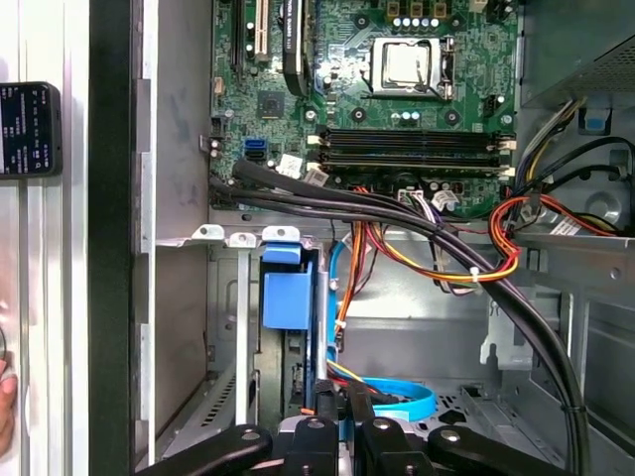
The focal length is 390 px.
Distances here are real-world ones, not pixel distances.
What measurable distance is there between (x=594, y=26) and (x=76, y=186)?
40.0 cm

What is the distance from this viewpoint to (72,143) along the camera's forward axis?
339mm

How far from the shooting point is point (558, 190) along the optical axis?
1.057ft

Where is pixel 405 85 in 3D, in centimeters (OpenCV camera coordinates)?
(6.9, -12.3, 30.7)

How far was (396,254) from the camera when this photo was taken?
255 millimetres

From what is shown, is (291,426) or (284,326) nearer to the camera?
(291,426)

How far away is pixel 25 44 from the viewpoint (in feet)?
1.106

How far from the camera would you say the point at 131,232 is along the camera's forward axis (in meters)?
0.167

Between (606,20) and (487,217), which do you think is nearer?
(606,20)

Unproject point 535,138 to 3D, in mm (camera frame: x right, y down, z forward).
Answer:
(172, -83, 308)

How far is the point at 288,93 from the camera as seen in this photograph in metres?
0.317

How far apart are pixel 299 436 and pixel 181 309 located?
0.194m

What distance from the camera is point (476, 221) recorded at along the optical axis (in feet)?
1.049

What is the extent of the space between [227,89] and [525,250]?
264mm

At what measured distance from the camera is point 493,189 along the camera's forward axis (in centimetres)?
31.5

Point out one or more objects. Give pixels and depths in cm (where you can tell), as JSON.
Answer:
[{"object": "blue data cable", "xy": [423, 405]}, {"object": "blue bracket", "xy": [288, 297], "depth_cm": 18.2}]

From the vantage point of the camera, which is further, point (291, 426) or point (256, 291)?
point (256, 291)

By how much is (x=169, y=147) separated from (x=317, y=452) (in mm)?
211
